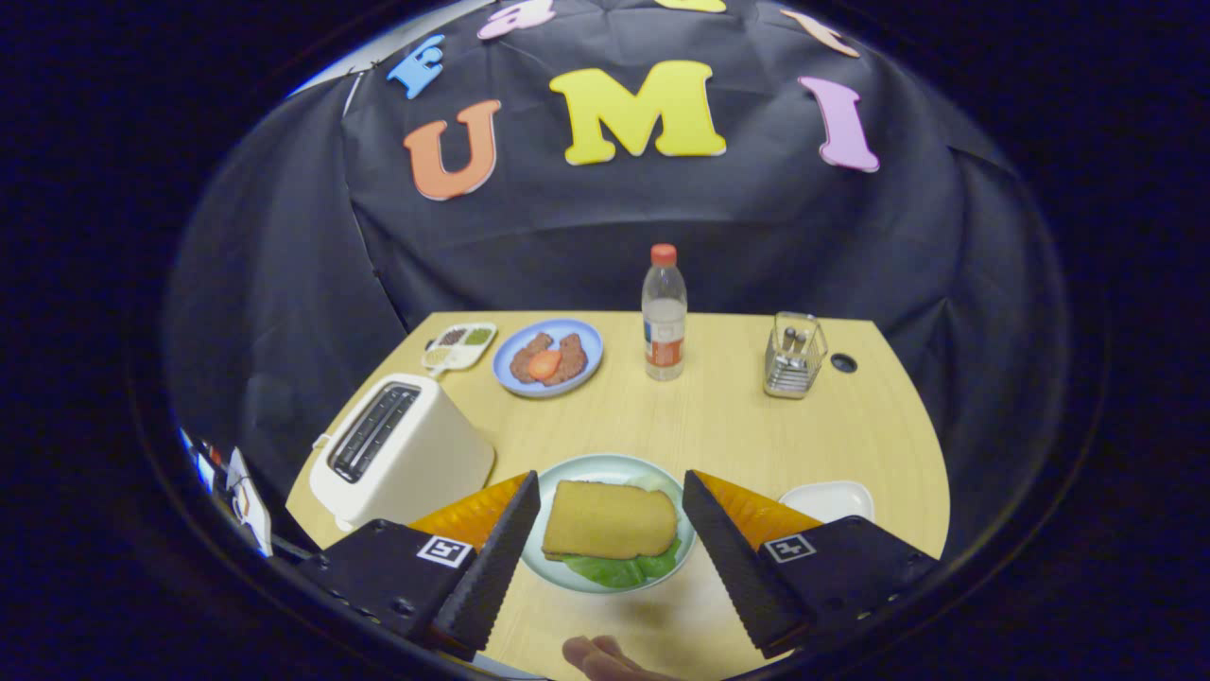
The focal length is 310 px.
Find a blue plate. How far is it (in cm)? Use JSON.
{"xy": [556, 327], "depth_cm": 61.1}
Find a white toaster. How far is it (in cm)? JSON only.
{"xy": [405, 460], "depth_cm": 22.1}
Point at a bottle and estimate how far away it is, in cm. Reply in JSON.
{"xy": [665, 299], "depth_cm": 38.7}
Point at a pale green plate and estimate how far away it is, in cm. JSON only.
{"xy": [615, 469], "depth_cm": 33.5}
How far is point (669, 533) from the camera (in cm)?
23.4
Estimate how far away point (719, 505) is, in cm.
10.0
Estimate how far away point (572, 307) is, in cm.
81.5
